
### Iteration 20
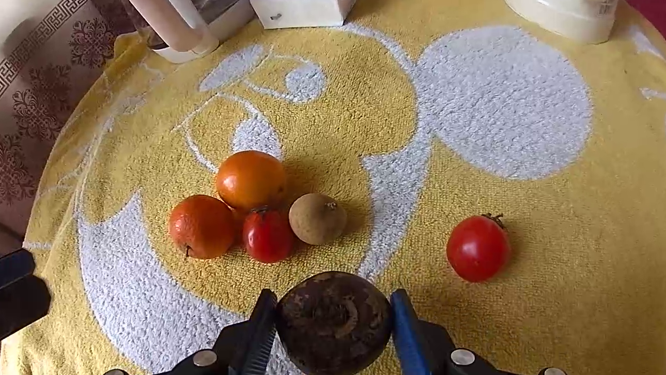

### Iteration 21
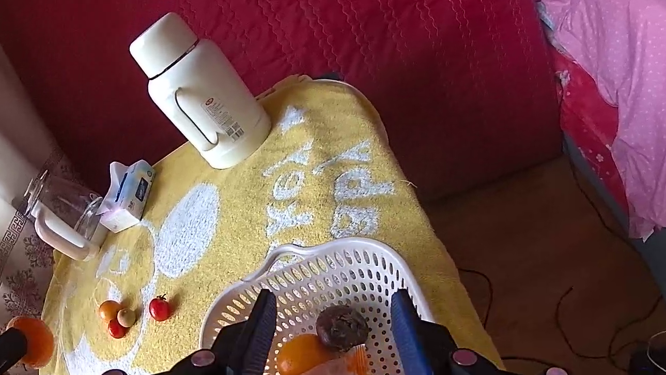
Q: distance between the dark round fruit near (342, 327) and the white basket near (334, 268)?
Around 45mm
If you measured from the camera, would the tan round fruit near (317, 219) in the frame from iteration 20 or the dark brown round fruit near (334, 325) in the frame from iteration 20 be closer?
The dark brown round fruit
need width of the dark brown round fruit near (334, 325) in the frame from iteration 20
Around 42mm
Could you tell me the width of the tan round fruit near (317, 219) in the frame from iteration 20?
Around 30mm
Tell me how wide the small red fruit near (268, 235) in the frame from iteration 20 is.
Around 27mm
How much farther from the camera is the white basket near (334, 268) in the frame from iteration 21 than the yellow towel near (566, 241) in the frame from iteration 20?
100mm
